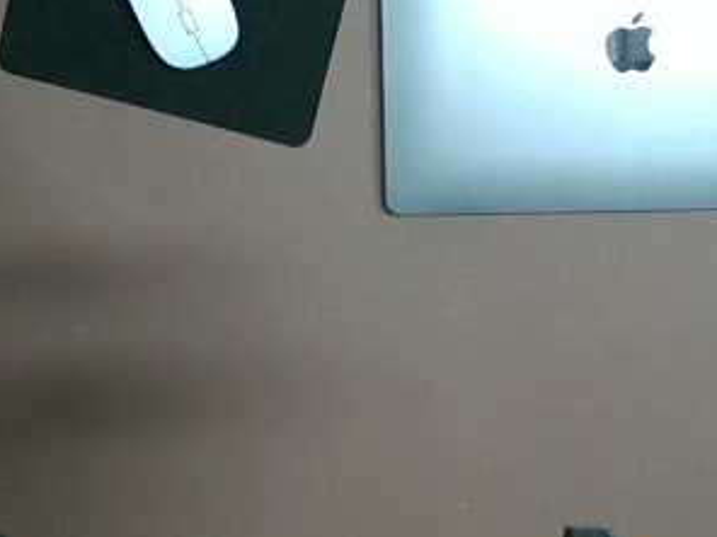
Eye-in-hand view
**Question:** Can you tell how far the silver-grey laptop at pixel (628, 39) is from the camera, in cm?
**Answer:** 57.2

**Question:** What's the depth of the spot at (643, 419) in this frame, in cm?
**Answer:** 63.1

**Question:** What distance is there between the silver-grey laptop at pixel (628, 39) and the spot at (442, 281), in cm?
**Answer:** 19.2

**Question:** What's the length of the vector from the spot at (643, 419) to the spot at (623, 27), in cm?
**Answer:** 25.7

**Question:** depth of the spot at (442, 281)
Answer in cm.
**Answer:** 61.4

**Question:** depth of the spot at (129, 165)
Answer in cm.
**Answer:** 60.2

